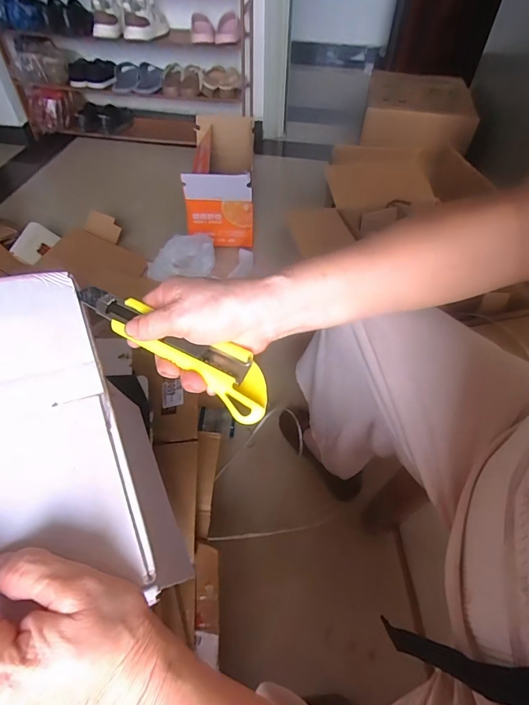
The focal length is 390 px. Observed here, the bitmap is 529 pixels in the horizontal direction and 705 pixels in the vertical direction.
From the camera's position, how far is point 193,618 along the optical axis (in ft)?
1.816

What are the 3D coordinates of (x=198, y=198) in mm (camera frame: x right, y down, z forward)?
(-194, -451, 1129)

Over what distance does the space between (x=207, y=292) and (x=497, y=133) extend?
1.555 m

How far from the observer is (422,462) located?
42.2 cm

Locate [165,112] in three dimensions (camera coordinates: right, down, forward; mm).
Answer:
(-430, -1041, 1675)

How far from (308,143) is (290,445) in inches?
60.54

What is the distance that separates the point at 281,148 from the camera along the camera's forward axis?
5.789ft

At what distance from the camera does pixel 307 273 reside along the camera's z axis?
0.270 m

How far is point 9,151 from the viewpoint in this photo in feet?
5.370

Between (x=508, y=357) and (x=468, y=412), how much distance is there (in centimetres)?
8.3

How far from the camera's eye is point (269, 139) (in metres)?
1.735

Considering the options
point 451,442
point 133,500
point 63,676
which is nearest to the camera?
point 63,676

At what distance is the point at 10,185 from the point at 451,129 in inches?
66.16

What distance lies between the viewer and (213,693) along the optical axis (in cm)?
20.1

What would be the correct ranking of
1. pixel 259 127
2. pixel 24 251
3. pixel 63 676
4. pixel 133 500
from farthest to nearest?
pixel 259 127 > pixel 24 251 > pixel 133 500 > pixel 63 676

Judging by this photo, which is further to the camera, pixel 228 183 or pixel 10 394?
pixel 228 183

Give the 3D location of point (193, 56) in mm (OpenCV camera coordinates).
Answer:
(-257, -1081, 1411)

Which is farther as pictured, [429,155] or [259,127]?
[259,127]

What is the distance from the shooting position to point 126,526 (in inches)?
9.44

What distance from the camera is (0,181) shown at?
5.038ft

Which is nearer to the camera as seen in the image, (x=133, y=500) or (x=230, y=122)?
(x=133, y=500)

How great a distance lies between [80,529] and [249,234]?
1.147 meters

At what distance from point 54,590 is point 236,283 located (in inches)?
7.84
